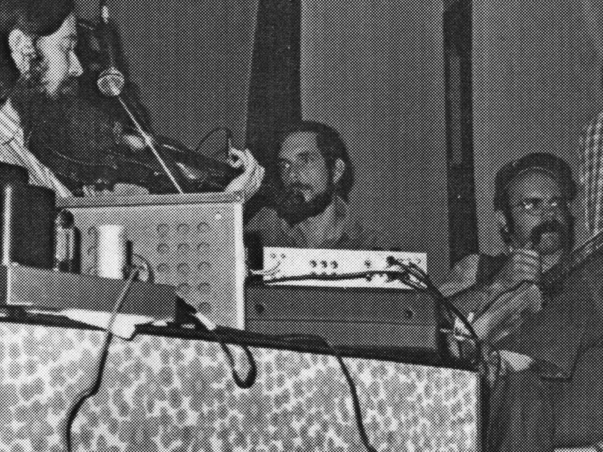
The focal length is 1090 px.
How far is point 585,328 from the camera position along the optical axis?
9.29 feet

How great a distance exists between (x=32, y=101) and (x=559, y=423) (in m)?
1.51

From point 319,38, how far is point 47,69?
0.72 m

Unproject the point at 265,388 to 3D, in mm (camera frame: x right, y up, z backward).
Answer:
(-39, -176, -1182)

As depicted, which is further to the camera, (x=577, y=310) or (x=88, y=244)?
(x=577, y=310)

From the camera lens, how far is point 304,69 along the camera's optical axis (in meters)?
2.78

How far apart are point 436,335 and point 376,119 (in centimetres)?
117

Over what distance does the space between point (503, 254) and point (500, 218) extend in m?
0.10

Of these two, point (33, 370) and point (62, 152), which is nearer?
point (33, 370)

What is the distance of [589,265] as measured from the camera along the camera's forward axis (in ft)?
9.46

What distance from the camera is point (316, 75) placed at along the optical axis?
110 inches

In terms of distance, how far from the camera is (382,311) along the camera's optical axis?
1.69 m

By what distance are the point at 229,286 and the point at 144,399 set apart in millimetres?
425

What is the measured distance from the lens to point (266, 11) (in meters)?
2.76

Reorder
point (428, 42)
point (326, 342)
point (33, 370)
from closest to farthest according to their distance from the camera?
point (33, 370)
point (326, 342)
point (428, 42)

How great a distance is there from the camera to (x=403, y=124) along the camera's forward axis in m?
2.82

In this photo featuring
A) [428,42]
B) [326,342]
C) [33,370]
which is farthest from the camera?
[428,42]

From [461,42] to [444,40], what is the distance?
0.17 feet

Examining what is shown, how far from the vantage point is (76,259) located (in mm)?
1438

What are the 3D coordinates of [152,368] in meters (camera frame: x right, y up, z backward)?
(-0.15, -0.14, -1.10)

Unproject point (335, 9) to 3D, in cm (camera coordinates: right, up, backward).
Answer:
(9, 57, -284)

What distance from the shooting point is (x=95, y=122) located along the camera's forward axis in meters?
2.48

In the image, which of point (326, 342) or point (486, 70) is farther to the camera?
point (486, 70)
